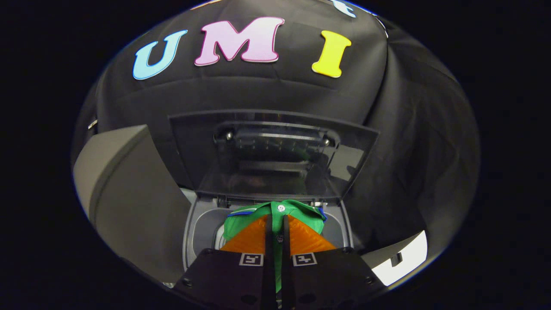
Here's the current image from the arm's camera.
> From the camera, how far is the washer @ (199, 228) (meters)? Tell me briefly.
Along the camera's viewing axis, the washer @ (199, 228) is 0.243 m out.
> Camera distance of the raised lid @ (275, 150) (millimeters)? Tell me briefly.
In camera coordinates, the raised lid @ (275, 150) has a depth of 238 mm.
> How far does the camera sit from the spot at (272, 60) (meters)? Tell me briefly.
From where the picture was taken, the spot at (272, 60) is about 0.436 m away.
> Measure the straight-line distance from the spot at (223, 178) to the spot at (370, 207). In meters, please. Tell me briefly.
Measured point to point, the spot at (223, 178) and the spot at (370, 207) are 0.868 m apart.
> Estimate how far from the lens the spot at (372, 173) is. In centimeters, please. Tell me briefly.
Relative to the camera, the spot at (372, 173) sits at a depth of 69.9 cm.
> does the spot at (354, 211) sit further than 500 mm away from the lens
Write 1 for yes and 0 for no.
1
